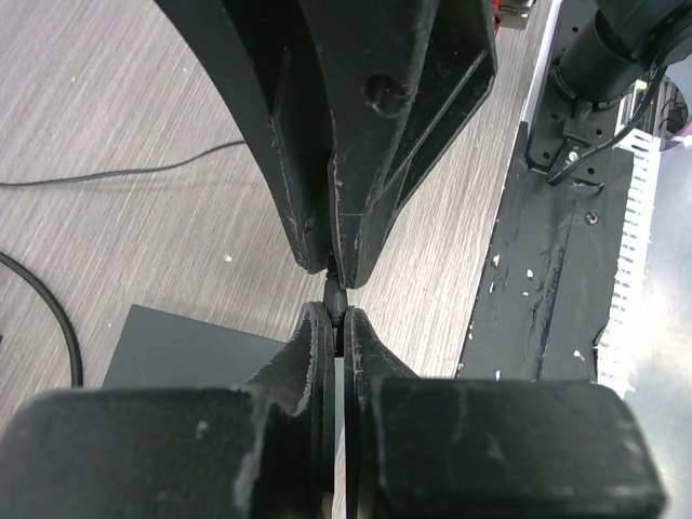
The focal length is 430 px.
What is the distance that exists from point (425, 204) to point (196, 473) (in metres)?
0.33

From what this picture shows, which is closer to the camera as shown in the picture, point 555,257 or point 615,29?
point 615,29

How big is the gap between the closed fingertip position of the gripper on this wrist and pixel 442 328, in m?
0.19

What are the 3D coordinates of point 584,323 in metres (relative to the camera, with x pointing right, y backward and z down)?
(0.186, -0.331, 0.049)

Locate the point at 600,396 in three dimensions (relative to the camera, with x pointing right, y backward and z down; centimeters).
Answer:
(2.1, -3.5, 1.1)

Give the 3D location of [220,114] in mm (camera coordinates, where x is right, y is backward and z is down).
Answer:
(-106, -353, -123)

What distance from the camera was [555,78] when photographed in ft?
1.23

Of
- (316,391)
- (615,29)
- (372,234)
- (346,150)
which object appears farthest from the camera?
(615,29)

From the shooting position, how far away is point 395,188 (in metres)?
0.13

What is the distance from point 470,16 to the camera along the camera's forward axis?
0.288 ft

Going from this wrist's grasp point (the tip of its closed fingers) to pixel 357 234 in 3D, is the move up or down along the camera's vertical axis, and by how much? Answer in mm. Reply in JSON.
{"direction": "up", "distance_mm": 26}

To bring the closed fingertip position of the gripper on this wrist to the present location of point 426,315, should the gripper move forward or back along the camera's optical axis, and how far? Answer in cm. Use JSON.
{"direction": "forward", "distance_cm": 17.5}

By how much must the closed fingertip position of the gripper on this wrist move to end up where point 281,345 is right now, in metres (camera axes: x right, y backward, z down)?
(-0.041, -0.137, 0.038)

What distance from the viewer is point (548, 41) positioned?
0.40 m

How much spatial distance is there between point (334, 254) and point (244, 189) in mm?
226

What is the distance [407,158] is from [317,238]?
0.04 metres

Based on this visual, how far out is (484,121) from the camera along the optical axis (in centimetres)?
37.2

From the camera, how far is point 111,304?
0.31m

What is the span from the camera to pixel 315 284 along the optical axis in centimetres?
32.3

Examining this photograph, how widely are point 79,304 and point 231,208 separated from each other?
130mm

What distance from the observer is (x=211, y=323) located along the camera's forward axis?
0.942 feet

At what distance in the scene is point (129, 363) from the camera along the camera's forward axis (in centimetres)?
27.5

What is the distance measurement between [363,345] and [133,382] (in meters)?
0.23

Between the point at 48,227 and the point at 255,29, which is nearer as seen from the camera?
the point at 255,29

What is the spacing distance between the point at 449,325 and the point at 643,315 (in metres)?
0.16

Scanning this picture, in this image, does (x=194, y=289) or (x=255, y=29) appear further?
(x=194, y=289)

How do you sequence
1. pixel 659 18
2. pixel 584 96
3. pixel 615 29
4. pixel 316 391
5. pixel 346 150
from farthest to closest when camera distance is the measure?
1. pixel 584 96
2. pixel 615 29
3. pixel 659 18
4. pixel 346 150
5. pixel 316 391
